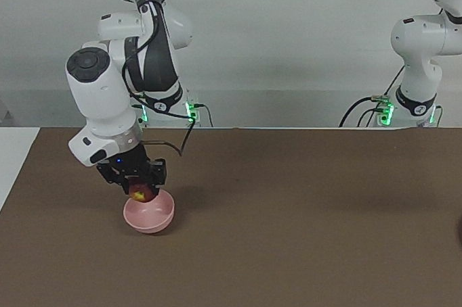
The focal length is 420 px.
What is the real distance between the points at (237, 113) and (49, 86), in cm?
85.2
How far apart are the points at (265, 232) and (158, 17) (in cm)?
52.4
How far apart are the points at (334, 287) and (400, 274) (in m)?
0.159
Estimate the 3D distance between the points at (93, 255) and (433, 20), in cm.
105.3
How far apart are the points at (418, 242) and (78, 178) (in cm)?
90.2
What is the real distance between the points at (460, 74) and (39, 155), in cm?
169.6
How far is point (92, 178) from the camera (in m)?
1.118
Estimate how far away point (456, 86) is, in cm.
192.4
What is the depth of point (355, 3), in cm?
159.9
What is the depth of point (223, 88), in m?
1.911
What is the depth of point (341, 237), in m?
1.021
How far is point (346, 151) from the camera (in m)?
1.191
